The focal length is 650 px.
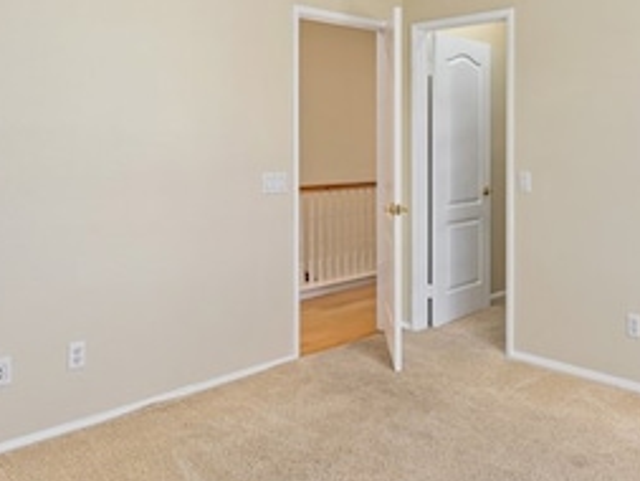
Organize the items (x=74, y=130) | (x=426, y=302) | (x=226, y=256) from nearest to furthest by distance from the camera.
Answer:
(x=74, y=130), (x=226, y=256), (x=426, y=302)

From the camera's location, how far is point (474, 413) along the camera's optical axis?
339cm

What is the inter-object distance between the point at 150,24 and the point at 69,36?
41 centimetres

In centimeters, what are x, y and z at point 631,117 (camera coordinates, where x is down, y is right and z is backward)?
(-68, 172, -334)

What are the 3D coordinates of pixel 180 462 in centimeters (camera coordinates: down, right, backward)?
(91, -56, -306)

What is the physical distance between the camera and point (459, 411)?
11.2ft

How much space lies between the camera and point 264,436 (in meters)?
3.27

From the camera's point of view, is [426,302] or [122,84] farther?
[426,302]

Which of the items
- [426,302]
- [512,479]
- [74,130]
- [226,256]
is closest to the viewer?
[512,479]

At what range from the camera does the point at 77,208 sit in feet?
10.9

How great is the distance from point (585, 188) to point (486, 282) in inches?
73.6

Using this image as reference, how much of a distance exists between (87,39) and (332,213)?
10.6 feet

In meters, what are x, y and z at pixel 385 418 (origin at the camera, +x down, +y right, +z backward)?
(0.86, 0.36, -3.38)

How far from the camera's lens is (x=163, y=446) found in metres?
3.21

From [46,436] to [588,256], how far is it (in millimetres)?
2909

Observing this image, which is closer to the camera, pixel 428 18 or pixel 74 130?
pixel 74 130

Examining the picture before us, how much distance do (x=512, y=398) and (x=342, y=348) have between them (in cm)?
130

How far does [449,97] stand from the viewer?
472 centimetres

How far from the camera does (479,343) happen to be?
4.50m

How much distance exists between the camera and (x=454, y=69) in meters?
4.75

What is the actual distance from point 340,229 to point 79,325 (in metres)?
3.13

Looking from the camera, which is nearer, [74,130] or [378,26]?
[74,130]

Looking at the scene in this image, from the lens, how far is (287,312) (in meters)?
4.20
